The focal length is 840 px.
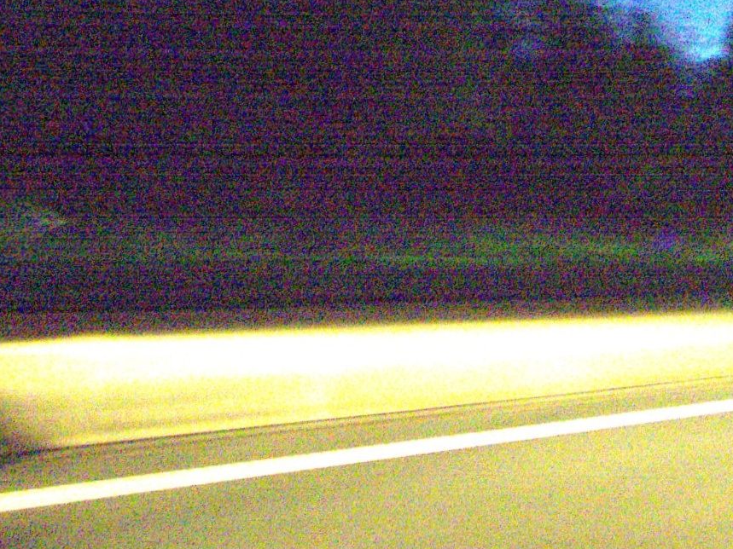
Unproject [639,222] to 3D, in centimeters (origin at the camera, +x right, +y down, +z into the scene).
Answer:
(1324, -241, 3993)

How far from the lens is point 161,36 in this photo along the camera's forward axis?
29.8 meters

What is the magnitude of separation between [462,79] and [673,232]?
15.2 meters

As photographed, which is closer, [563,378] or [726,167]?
[563,378]

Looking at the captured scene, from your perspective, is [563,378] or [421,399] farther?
[563,378]

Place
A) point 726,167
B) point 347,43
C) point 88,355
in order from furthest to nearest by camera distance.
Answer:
1. point 726,167
2. point 347,43
3. point 88,355

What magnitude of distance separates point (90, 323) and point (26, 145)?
77.7ft

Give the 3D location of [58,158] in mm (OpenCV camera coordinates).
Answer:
(-10102, -3691, 28189)

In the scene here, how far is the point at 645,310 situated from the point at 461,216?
26.6 meters

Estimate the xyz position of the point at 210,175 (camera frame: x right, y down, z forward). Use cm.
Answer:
(-561, -348, 3068)

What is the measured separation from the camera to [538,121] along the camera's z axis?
37.2m

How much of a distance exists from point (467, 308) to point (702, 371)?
2.91m

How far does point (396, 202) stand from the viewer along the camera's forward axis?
34203 mm

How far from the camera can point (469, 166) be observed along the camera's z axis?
3497cm

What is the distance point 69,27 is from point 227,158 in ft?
21.9

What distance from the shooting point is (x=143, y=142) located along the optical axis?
94.3 feet

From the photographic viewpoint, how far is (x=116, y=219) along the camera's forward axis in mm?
27895

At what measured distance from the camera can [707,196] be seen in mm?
43041

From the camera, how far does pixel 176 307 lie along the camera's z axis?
261 inches

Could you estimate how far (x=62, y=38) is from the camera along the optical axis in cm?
3099

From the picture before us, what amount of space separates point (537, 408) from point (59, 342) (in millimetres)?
3779

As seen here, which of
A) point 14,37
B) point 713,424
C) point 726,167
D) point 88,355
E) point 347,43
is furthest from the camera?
point 726,167

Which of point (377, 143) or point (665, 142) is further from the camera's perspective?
point (665, 142)
